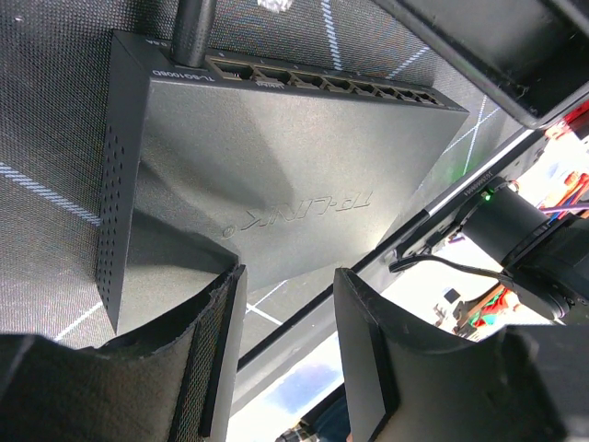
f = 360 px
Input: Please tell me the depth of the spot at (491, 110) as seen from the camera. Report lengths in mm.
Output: 257mm
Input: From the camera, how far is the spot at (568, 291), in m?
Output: 0.277m
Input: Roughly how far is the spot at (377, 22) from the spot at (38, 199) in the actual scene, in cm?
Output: 13.0cm
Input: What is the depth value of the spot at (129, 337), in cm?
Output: 7.4cm
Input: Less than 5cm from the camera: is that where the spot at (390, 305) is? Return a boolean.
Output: False
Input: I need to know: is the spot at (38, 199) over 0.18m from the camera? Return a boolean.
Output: False
